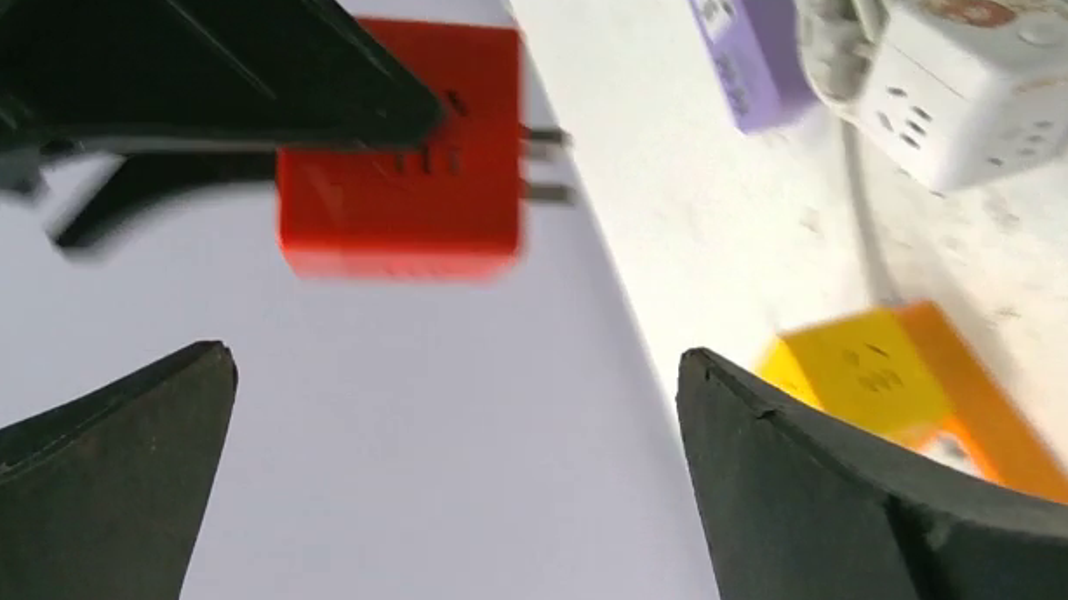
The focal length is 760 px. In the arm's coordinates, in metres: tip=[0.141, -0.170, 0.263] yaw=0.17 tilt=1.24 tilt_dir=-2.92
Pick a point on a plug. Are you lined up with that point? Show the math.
Plug: at (997, 58)
Spot straight below the gripper: right of the picture
Offset right in the picture: about -0.069 m
Offset up in the picture: about -0.029 m
Picture right, in the arm's axes = (cos(yaw), sin(yaw)) = (cos(0.17), sin(0.17)) = (0.986, 0.169)
Picture up, in the arm's axes = (-sin(yaw), cos(yaw)) = (-0.169, 0.986)
Move = offset right * picture right + offset up * picture up = -0.069 * (0.986, 0.169) + (-0.029) * (-0.169, 0.986) = (-0.063, -0.040) m
Goal = tip + move = (0.141, -0.170) + (-0.063, -0.040) = (0.078, -0.210) m
Length of the move = sqrt((-0.063)^2 + (-0.040)^2) = 0.075 m
Lined up (within 0.02 m)? 0.075 >= 0.02, so no
